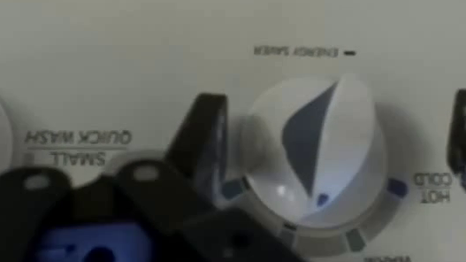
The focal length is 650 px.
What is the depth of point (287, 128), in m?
0.163
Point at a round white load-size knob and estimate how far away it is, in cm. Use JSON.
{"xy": [315, 161], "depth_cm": 15.0}
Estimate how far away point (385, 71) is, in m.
0.184
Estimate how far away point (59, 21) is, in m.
0.173
